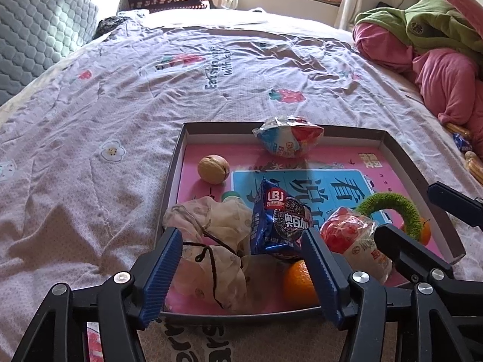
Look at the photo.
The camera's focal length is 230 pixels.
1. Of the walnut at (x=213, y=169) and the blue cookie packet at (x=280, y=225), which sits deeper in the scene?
the walnut
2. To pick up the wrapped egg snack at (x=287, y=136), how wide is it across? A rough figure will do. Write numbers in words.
six centimetres
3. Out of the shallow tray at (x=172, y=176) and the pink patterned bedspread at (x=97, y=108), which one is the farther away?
the pink patterned bedspread
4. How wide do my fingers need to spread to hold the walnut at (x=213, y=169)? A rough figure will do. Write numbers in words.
three centimetres
